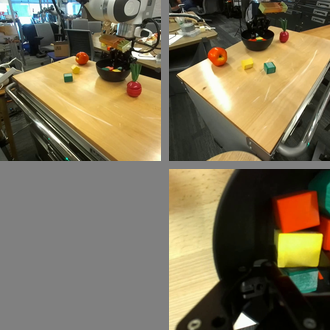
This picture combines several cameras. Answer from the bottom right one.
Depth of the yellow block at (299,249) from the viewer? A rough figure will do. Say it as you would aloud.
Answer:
five inches
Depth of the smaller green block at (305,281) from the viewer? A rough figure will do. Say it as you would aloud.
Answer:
five inches
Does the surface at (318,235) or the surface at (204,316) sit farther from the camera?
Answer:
the surface at (318,235)
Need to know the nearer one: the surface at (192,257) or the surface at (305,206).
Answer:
the surface at (305,206)
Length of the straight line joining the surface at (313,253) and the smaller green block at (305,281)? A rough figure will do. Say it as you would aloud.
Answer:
one inch
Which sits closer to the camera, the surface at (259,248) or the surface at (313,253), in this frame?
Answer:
the surface at (313,253)
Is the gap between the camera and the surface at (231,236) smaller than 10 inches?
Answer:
yes
